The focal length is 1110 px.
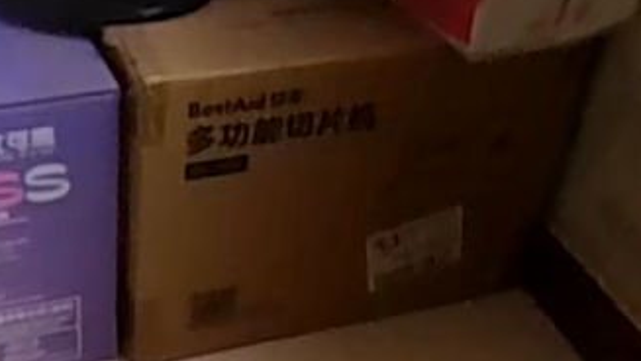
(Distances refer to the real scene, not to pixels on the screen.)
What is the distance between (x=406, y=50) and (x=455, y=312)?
308 mm

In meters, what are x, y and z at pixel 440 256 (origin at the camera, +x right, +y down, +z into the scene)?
(0.111, 0.071, 1.049)

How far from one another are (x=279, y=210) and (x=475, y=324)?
0.257 metres

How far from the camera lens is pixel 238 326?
0.993 m

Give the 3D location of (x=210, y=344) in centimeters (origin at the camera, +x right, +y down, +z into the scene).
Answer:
(-9.9, 14.7, 99.2)

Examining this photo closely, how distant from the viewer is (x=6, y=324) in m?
0.901

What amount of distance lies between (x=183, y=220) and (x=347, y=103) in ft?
0.535

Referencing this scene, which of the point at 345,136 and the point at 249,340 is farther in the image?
the point at 249,340

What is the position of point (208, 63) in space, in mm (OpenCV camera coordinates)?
(-85, -88, 847)

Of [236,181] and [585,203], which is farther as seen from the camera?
[585,203]

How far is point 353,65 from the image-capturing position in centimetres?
87.3

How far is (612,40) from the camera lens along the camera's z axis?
3.218 feet

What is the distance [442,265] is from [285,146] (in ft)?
0.780

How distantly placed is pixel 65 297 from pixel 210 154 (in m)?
0.174

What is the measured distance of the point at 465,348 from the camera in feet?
3.535

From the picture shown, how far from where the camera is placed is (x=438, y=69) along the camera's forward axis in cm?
90.3

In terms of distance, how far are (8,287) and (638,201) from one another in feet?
1.775

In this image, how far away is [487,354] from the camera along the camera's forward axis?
42.09 inches

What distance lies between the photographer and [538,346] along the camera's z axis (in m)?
1.052

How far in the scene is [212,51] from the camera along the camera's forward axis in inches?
33.96
